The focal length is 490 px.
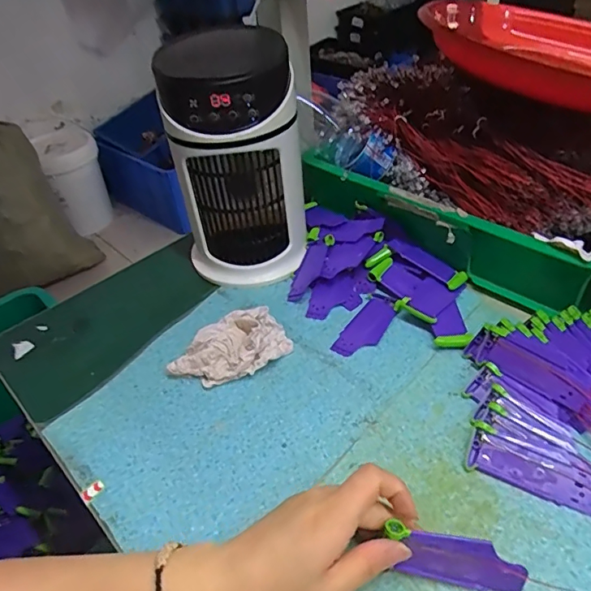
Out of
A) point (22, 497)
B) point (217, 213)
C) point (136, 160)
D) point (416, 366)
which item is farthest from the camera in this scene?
point (136, 160)

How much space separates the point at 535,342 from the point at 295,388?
0.21 m

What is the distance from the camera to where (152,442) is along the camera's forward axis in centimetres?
41.4

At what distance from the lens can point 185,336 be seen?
0.52 metres

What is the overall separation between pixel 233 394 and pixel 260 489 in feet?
0.31

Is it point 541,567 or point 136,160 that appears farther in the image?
point 136,160

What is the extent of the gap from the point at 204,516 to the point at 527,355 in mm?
291

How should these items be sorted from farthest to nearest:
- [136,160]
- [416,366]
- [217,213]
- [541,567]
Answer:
1. [136,160]
2. [217,213]
3. [416,366]
4. [541,567]

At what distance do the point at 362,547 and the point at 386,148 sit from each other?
442 millimetres

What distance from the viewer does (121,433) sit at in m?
0.42

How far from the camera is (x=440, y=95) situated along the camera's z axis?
0.60 meters

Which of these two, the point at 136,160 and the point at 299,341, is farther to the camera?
the point at 136,160

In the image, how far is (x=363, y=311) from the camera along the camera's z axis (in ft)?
1.67

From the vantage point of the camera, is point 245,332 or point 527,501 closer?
point 527,501

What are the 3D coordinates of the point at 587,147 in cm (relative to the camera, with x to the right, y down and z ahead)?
(34.3, -17.4, 57.6)

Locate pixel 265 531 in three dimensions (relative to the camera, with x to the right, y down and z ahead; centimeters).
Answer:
(-1.8, 14.1, 29.4)

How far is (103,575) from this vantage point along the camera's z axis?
0.937ft

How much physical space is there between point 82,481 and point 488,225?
429mm

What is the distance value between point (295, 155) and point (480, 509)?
0.37 meters

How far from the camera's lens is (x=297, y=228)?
55.5cm

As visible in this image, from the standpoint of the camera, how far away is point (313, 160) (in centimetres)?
61.1

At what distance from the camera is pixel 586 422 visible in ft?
1.25

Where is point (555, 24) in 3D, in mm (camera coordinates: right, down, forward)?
(364, -379, 686)
